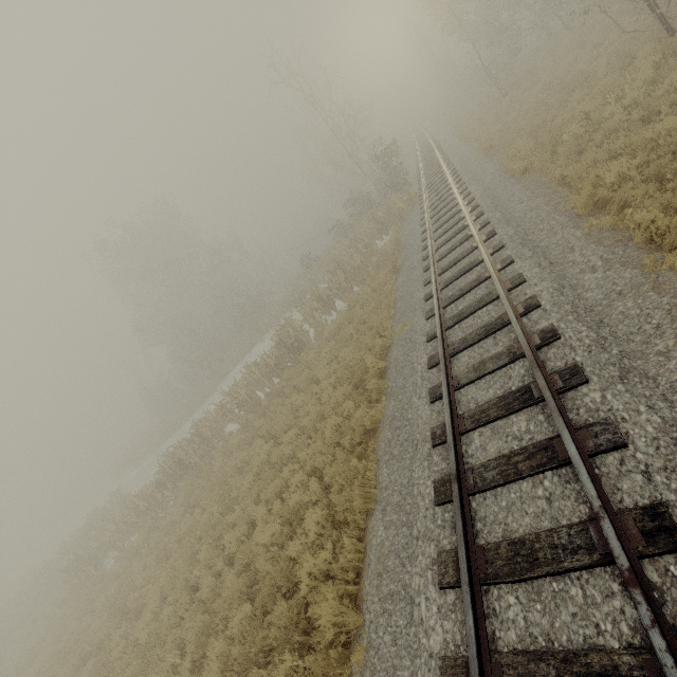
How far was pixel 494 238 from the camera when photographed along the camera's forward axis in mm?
9414

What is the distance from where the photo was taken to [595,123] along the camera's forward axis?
1018cm

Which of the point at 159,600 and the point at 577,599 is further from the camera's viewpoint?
the point at 159,600

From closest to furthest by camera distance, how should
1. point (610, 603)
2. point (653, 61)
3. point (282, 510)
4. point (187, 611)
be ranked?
point (610, 603) < point (282, 510) < point (187, 611) < point (653, 61)

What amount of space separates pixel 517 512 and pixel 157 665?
9915mm

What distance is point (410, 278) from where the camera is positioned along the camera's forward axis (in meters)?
12.7

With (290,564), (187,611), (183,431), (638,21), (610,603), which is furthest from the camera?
(183,431)

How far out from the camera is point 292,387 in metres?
15.8

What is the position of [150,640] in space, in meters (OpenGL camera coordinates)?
(-5.25, -8.45, -9.47)

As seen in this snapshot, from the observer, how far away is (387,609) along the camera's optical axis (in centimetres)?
460

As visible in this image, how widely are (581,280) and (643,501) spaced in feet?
13.4

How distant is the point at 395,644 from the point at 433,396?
3793mm

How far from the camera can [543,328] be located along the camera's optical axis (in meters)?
5.67

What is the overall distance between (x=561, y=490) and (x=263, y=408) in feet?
43.9

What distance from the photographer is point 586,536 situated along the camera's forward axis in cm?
335

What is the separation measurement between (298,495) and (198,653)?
396cm

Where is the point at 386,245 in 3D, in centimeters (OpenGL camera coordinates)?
(264, 508, -1858)

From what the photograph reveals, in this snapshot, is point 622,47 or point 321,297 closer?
point 622,47

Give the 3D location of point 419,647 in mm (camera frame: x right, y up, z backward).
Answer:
(934, -3572, -3908)

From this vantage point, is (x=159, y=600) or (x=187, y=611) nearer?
(x=187, y=611)

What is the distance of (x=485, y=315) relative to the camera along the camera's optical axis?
7273mm

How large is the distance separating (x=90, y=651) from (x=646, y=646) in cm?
1645
